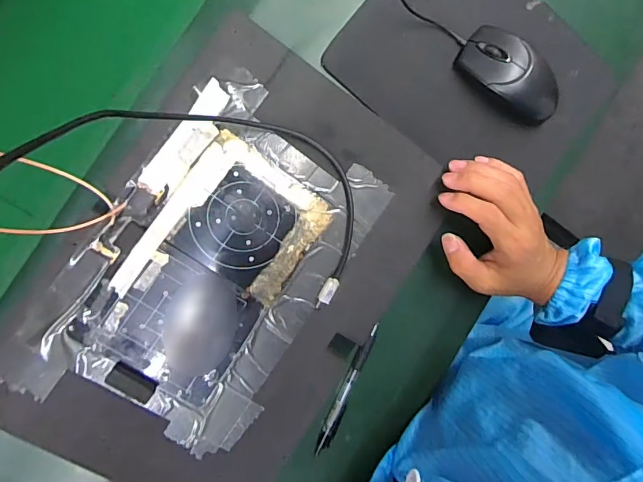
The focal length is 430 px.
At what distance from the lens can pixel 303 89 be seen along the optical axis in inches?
14.73

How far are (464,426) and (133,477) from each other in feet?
0.920

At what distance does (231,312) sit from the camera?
15.16 inches

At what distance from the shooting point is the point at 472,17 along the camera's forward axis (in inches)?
16.34

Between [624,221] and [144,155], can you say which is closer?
[144,155]

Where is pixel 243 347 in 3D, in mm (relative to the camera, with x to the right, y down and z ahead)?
(-67, 92, 388)

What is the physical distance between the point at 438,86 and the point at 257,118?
7.25 inches

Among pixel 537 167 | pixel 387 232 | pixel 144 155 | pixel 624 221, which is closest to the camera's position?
pixel 144 155

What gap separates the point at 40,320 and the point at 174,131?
18.4 centimetres

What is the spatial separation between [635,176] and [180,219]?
0.607 m

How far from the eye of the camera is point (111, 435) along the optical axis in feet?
1.245

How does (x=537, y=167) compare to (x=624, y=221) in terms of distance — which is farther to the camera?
(x=624, y=221)

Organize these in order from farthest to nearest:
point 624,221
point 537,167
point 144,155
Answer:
point 624,221 > point 537,167 > point 144,155

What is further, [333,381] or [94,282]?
[333,381]

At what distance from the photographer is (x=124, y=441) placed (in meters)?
0.381

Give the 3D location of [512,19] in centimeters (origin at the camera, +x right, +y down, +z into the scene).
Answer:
(19.5, -22.6, 41.8)

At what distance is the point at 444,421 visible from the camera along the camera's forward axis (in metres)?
0.375

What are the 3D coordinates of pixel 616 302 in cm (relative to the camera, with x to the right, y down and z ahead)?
(27.0, 5.6, 38.3)

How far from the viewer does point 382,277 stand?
40.0 centimetres

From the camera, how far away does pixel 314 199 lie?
38.6 centimetres

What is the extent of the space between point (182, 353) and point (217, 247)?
0.095m

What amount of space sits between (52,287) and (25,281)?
0.027 meters

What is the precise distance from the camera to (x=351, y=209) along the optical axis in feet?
1.275
